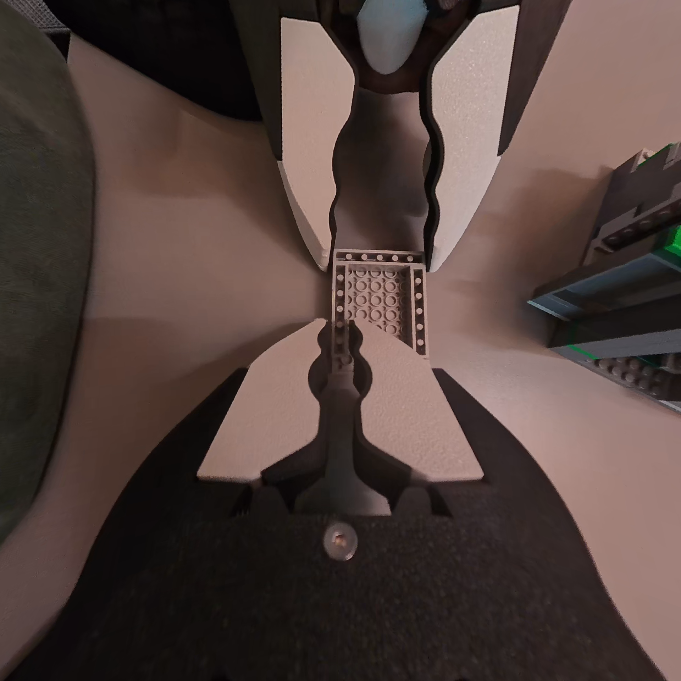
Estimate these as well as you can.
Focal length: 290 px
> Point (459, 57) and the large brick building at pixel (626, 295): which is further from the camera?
The large brick building at pixel (626, 295)
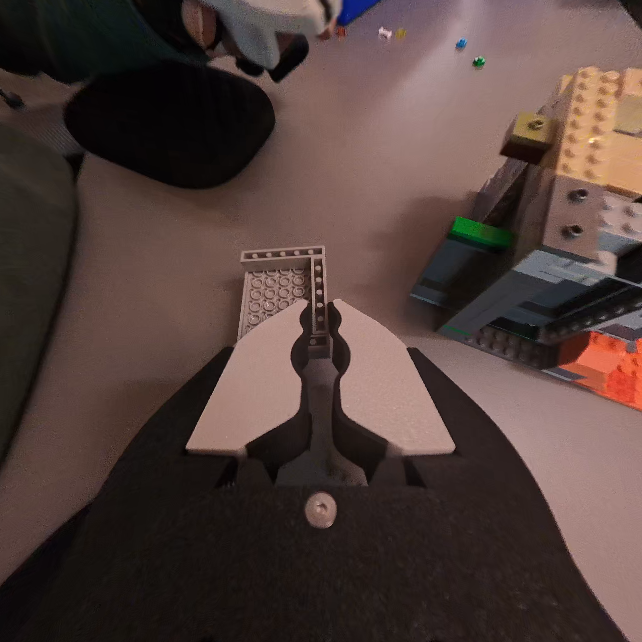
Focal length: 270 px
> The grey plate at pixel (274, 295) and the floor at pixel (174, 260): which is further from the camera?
The floor
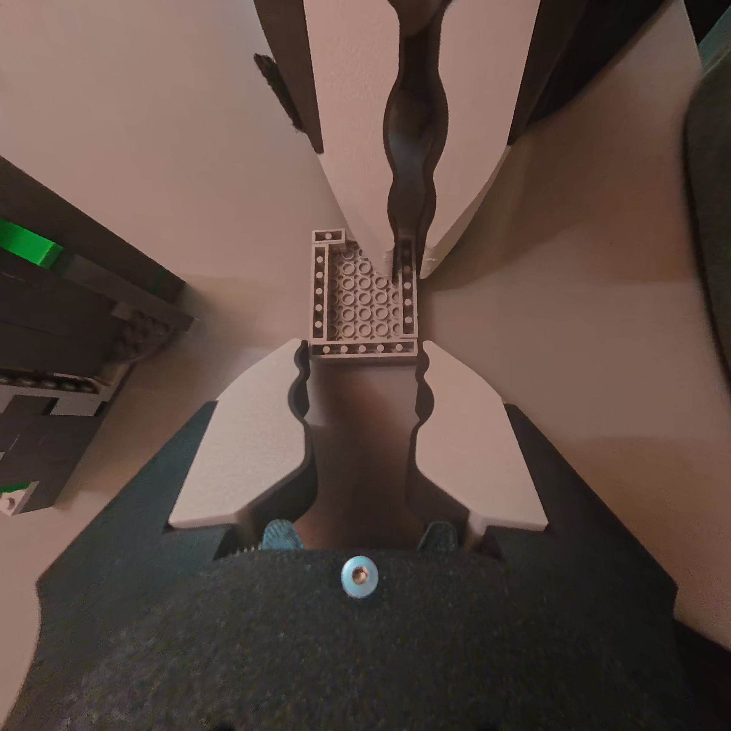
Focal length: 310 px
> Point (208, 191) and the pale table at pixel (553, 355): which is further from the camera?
Point (208, 191)
